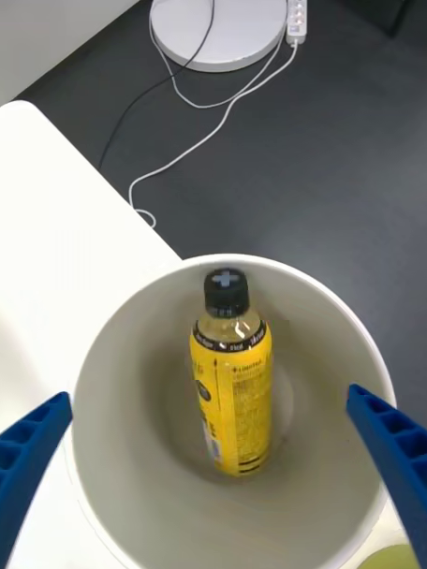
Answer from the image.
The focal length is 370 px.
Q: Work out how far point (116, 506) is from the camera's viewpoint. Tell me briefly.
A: Maybe 236 mm.
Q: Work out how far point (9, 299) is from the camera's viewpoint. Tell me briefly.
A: Maybe 498 mm.
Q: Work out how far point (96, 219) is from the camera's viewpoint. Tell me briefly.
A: Maybe 524 mm.
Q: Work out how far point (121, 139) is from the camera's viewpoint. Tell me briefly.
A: Maybe 1445 mm.
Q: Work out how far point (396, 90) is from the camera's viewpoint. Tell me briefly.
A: Maybe 1414 mm.
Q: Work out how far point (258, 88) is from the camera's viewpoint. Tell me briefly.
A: Maybe 1466 mm.
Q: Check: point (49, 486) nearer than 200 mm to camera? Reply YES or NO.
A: NO.
